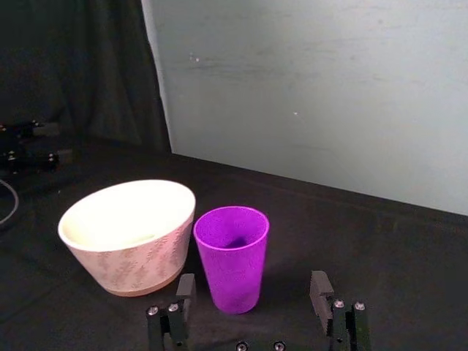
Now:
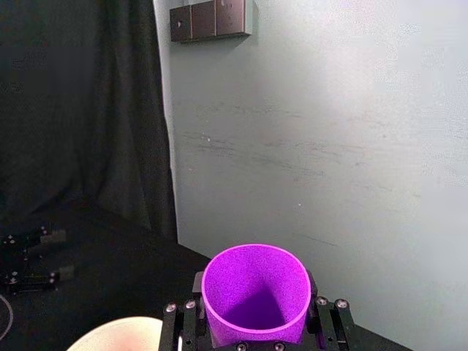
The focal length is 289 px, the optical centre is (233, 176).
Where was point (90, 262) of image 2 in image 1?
[89, 172]
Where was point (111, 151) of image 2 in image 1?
[96, 79]
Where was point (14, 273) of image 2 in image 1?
[11, 152]
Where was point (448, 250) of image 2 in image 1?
[444, 134]
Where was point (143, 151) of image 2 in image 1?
[130, 79]
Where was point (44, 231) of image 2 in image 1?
[35, 123]
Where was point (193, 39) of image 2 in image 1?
out of view
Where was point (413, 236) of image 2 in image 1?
[410, 126]
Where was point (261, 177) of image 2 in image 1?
[254, 90]
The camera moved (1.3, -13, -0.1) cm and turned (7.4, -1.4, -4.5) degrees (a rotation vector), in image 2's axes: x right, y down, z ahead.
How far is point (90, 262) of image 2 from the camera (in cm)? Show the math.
Match in image 1: (89, 172)
Lens distortion: small
With the camera's turn undone = (89, 172) rotated by (-7.4, 1.4, 4.5) degrees = (96, 198)
Disparity in y = 198 - 262 = -64 px
Pixels from centre = 198 - 176 = 22 px
Depth = (focal length · move down - pixels from centre · move ahead) / disparity = (289 · (-13) - 22 · (-0.1)) / (-64) = (-3757 - (-2.2)) / (-64) = -3754.8 / (-64) = 58.7 cm
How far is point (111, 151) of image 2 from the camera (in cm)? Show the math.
Match in image 1: (96, 79)
Lens distortion: small
With the camera's turn undone = (96, 79) rotated by (-7.4, 1.4, 4.5) degrees = (115, 110)
Disparity in y = 110 - 151 = -41 px
Pixels from centre = 110 - 176 = -66 px
Depth = (focal length · move down - pixels from centre · move ahead) / disparity = (289 · (-13) - (-66) · (-0.1)) / (-41) = (-3757 - 6.6) / (-41) = -3763.6 / (-41) = 91.8 cm
